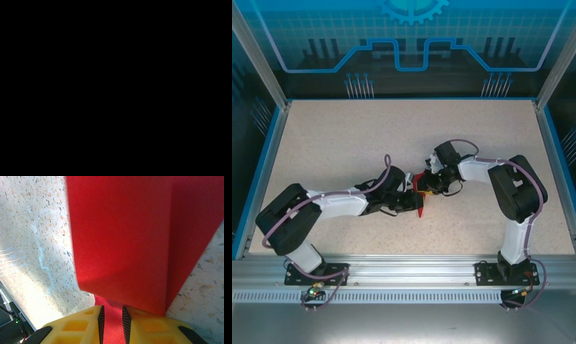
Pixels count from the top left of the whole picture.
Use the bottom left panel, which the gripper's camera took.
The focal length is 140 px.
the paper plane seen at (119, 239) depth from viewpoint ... 0.082 m
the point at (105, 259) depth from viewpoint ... 0.096 m
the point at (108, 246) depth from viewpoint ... 0.091 m
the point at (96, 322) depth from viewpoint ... 0.066 m
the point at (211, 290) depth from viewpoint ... 0.054 m
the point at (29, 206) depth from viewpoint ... 0.139 m
